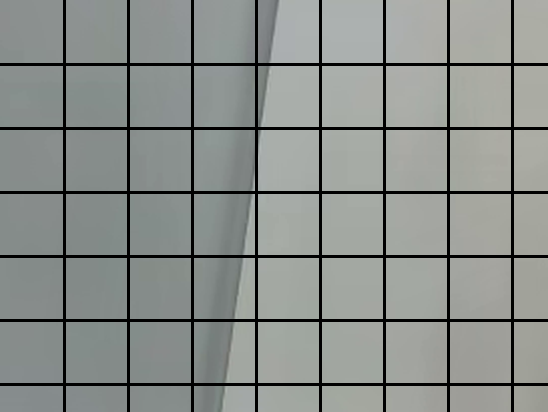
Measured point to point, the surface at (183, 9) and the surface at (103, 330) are 218 mm apart.
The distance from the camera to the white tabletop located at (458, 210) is 685 mm.
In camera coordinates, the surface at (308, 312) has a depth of 712 mm.
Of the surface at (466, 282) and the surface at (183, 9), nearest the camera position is the surface at (466, 282).
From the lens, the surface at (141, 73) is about 743 mm away.
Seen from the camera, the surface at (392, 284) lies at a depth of 689 mm.
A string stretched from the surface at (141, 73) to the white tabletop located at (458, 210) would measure 206 mm.
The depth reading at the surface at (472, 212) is 679 mm.
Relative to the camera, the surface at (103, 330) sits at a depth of 693 mm.
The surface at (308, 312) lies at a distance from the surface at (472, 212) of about 109 mm.
